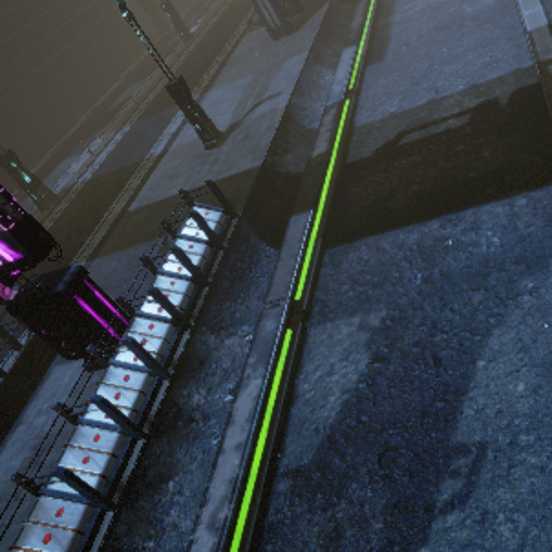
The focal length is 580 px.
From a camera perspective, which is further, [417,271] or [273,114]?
[273,114]

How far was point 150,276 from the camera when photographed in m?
15.3

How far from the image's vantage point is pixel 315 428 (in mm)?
10684

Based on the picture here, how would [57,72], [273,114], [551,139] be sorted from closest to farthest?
[551,139]
[273,114]
[57,72]

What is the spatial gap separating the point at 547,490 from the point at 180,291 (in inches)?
327

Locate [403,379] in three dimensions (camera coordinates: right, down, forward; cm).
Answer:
(227, 175, 1033)

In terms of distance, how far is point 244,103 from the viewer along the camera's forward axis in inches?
841

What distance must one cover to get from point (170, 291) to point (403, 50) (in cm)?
1319

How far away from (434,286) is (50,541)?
7461 mm

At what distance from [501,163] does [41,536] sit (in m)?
11.1

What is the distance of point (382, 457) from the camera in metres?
9.54

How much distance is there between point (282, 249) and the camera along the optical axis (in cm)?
1381

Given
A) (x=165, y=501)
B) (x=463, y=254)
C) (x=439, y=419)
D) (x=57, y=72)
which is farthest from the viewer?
(x=57, y=72)

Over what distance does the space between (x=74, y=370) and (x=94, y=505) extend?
14.3ft

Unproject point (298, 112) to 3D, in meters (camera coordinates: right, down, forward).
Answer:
(0.82, -5.58, 19.32)

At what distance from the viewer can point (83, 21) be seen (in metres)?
33.5

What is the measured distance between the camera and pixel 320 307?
12.8 m

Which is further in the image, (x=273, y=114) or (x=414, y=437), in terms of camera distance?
(x=273, y=114)

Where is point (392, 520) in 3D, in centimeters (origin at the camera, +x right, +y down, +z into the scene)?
(173, 342, 879)

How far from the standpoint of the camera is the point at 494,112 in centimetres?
1449

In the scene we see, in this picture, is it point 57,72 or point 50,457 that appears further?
point 57,72

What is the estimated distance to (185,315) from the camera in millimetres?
12954

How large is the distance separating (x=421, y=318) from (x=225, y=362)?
13.6 ft
